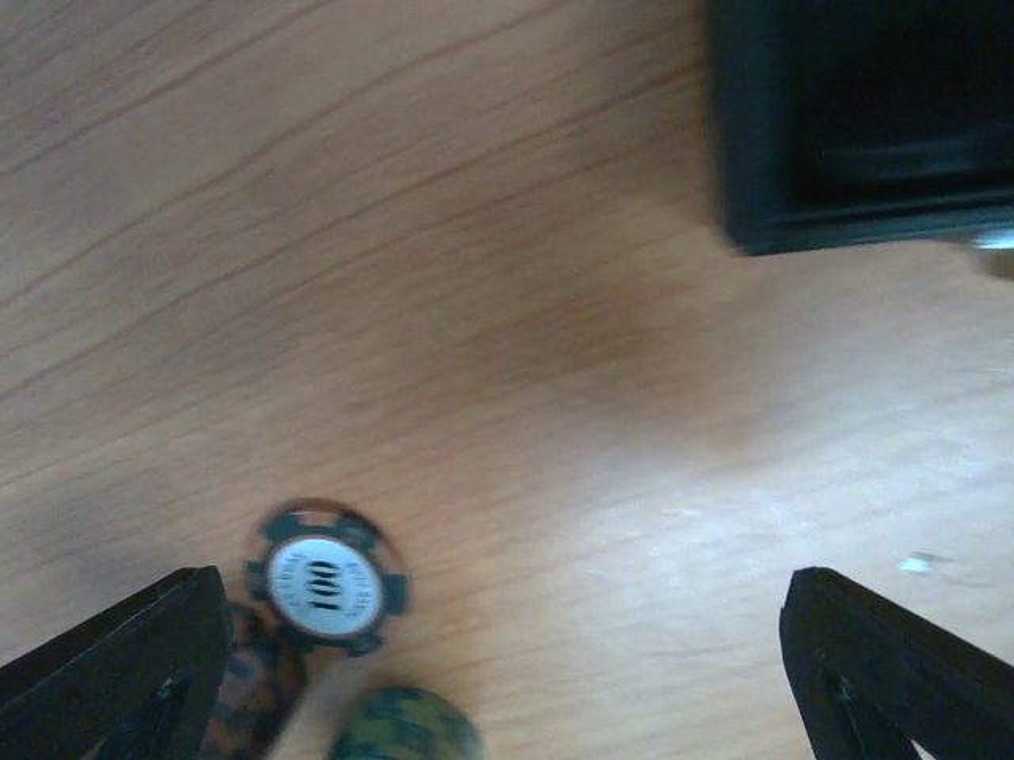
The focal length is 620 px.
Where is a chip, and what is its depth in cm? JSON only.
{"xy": [325, 573], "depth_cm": 14.4}
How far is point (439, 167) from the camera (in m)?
0.117
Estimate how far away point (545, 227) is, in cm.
11.7
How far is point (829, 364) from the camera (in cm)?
11.6
